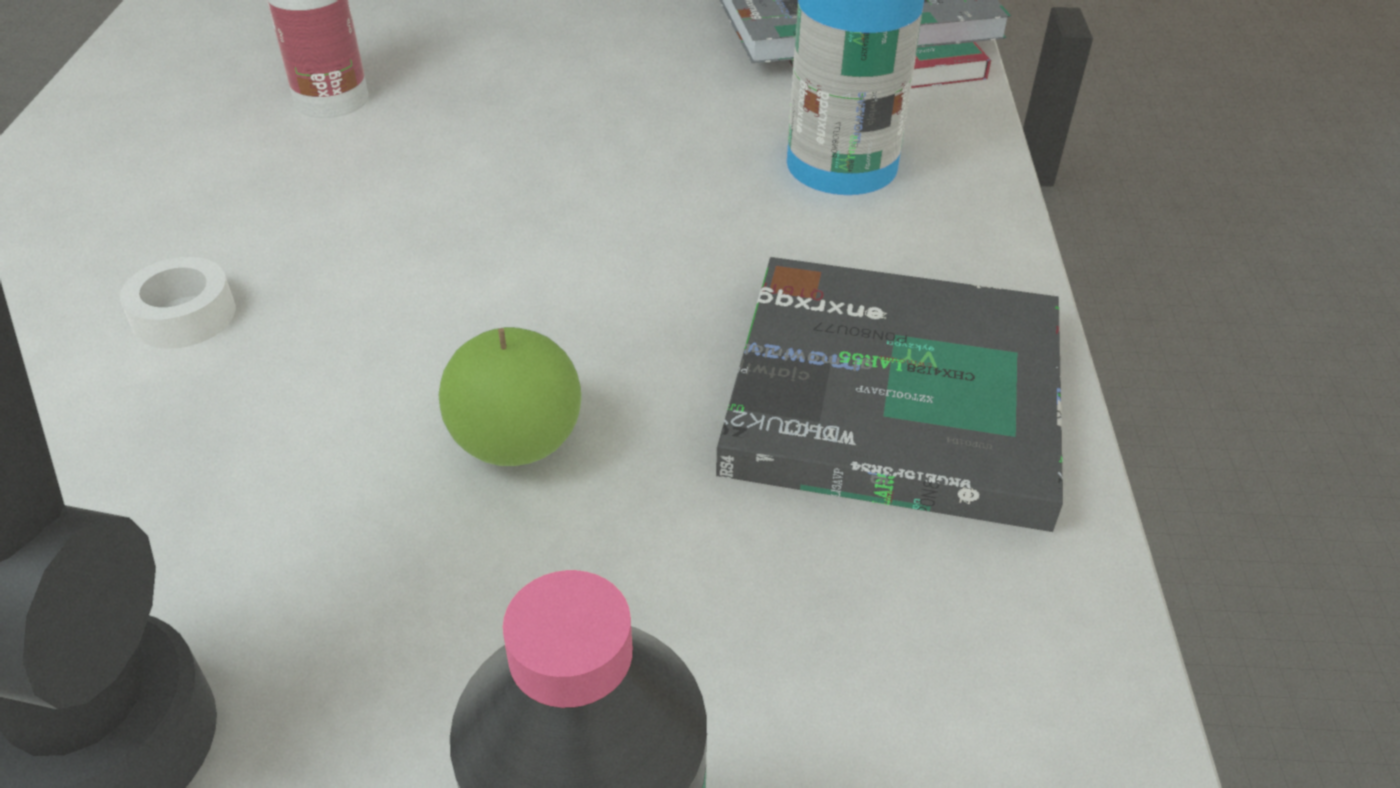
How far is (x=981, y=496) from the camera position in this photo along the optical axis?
48.3 cm

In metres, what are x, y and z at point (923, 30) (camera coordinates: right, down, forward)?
(0.149, -0.243, 0.766)

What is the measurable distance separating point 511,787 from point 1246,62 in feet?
8.340

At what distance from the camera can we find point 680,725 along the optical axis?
0.958 ft

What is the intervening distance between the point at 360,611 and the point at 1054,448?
0.299 m

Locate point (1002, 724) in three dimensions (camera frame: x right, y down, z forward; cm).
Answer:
(11.2, 12.2, 42.4)

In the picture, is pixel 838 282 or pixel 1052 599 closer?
pixel 1052 599

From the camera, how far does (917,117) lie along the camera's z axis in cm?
73.6

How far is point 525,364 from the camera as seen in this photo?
1.578 feet

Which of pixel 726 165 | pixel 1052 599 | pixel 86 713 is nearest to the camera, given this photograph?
pixel 86 713

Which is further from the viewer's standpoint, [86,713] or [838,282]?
[838,282]

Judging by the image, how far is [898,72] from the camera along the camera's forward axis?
625 mm

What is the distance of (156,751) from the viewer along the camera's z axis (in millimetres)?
379

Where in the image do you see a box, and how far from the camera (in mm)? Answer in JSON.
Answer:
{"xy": [900, 394], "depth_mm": 521}

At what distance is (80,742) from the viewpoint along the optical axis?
14.68 inches

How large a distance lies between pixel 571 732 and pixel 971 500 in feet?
0.857

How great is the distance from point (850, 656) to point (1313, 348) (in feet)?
5.150

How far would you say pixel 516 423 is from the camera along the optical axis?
1.567ft
